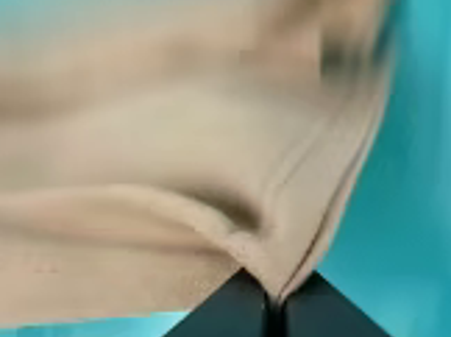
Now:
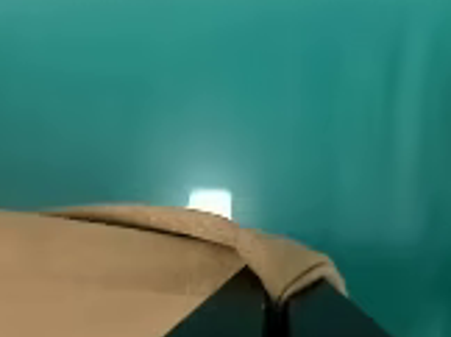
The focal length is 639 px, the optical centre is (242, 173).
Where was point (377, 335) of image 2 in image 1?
on the gripper
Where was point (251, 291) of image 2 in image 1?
on the gripper
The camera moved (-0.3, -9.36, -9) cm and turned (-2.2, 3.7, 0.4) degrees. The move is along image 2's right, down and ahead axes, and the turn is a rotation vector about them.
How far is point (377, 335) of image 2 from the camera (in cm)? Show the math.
Same point in image 1: it moves with the camera, so can't triangulate
Estimated depth: about 12.0 cm
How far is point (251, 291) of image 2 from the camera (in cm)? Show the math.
Same point in image 1: it moves with the camera, so can't triangulate
Estimated depth: about 14.6 cm
